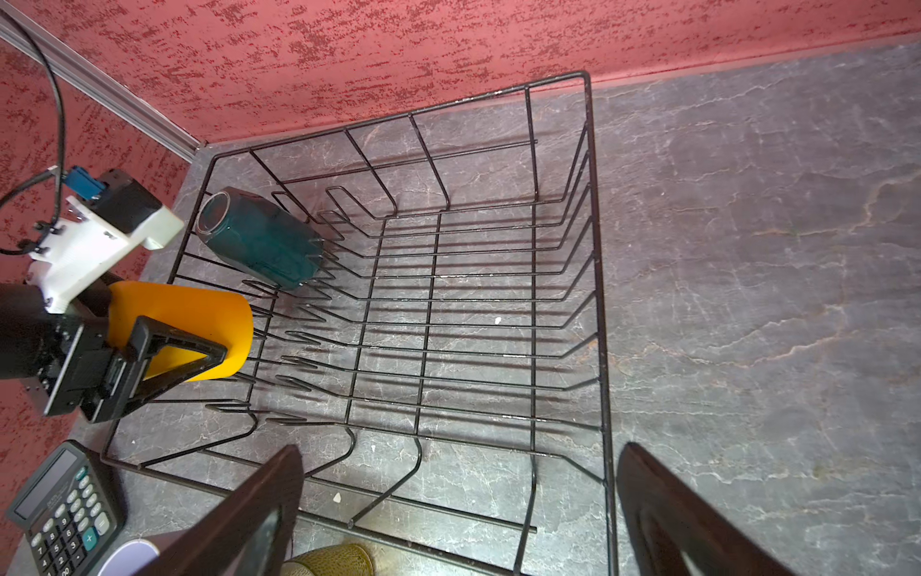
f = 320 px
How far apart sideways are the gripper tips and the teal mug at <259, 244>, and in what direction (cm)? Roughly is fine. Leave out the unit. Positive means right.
-21

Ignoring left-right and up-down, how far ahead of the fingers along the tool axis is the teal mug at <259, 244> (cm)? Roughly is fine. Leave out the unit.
25

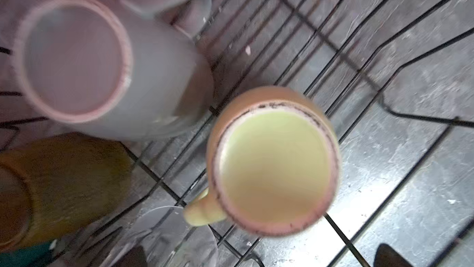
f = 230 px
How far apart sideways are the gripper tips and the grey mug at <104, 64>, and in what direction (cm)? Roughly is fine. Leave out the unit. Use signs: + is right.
-7

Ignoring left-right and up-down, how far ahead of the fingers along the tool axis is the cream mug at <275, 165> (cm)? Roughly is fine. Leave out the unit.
2

